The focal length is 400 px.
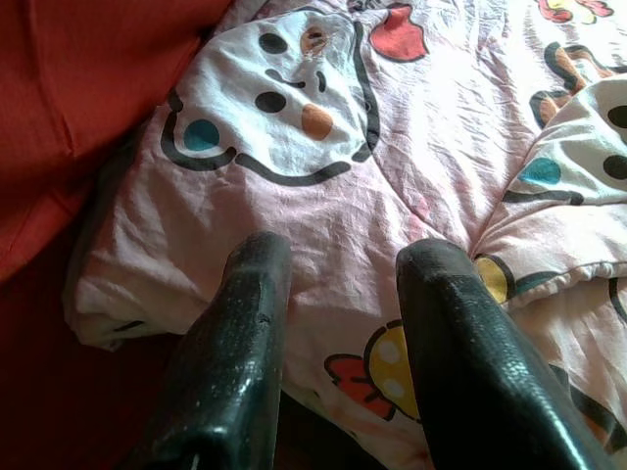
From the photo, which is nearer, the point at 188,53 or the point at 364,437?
the point at 364,437

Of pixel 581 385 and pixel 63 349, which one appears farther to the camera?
pixel 63 349

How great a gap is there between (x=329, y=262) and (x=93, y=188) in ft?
0.663

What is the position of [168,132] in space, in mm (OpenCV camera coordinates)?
(-108, -76, 294)

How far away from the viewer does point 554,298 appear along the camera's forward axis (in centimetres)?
23.5

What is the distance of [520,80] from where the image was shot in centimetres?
38.6

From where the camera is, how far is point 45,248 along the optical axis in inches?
11.82

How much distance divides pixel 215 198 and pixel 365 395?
0.172 meters

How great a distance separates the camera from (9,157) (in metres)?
0.193

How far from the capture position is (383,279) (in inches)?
10.22

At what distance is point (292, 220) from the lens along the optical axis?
0.268 metres

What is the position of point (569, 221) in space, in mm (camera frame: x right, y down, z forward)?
(165, -8, 250)

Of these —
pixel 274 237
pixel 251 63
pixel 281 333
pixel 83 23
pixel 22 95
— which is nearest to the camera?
pixel 281 333

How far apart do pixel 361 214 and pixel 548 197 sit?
0.415 ft

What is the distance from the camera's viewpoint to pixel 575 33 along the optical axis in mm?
461

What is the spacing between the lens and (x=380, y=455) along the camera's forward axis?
28.8 cm

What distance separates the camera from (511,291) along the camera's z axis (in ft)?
0.729

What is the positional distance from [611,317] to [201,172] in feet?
0.932

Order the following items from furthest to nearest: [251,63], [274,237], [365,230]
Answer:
[251,63]
[365,230]
[274,237]

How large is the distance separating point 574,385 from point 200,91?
317 millimetres

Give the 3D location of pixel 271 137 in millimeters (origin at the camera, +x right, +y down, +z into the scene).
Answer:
(-31, -73, 294)

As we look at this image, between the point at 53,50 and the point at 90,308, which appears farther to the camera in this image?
the point at 90,308

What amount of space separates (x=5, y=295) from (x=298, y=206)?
23.2 cm
